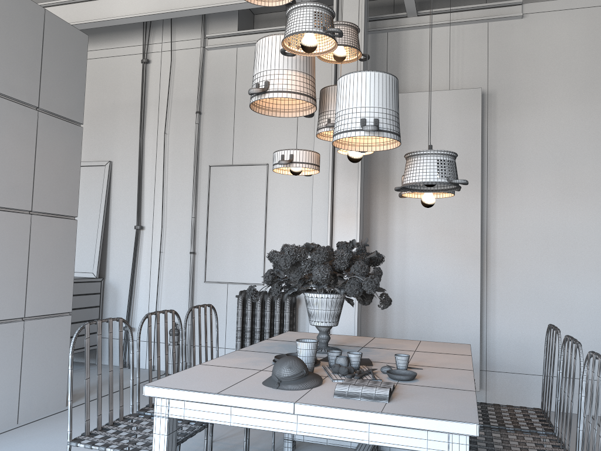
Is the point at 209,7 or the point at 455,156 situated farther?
the point at 209,7

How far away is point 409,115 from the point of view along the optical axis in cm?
516

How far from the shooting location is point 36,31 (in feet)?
13.4

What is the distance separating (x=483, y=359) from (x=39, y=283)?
3985 millimetres

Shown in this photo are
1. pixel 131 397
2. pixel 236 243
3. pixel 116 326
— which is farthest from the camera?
pixel 116 326

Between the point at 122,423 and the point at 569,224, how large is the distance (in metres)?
4.17

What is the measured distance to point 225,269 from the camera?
581 cm

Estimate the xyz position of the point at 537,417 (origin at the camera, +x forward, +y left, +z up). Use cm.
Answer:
(291, -133, -107)

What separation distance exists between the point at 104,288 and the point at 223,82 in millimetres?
2838

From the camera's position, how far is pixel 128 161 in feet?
20.7

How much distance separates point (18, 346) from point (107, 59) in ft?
13.0

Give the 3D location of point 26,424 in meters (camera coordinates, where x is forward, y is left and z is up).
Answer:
(3.94, 2.08, -1.50)

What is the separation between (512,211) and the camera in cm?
497

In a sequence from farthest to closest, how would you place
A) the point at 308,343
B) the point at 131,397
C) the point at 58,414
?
the point at 58,414 > the point at 131,397 > the point at 308,343

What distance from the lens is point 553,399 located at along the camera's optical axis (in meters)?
4.75

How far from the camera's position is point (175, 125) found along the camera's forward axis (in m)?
6.14

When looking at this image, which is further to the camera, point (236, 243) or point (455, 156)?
point (236, 243)

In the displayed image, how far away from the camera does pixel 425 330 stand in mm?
4959

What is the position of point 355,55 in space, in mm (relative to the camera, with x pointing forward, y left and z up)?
(3419, -364, 1116)

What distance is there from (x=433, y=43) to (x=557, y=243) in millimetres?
2319

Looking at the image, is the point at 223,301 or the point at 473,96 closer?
the point at 473,96

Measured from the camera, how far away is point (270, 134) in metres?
5.77

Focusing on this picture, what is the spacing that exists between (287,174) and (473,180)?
83.9 inches
